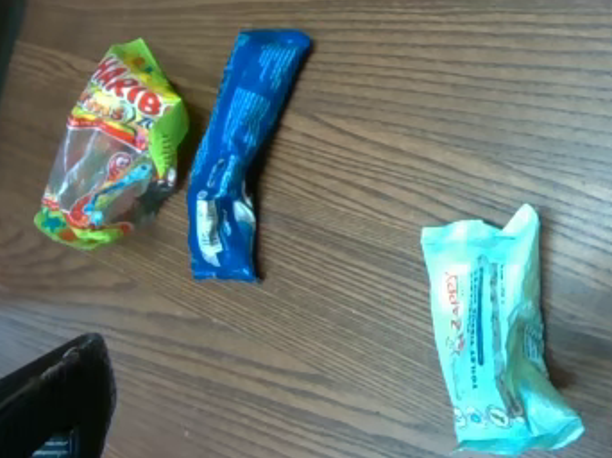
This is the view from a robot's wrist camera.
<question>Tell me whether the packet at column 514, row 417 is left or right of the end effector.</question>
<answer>right</answer>
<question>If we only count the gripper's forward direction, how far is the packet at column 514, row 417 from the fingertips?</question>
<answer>roughly 13.1 centimeters</answer>
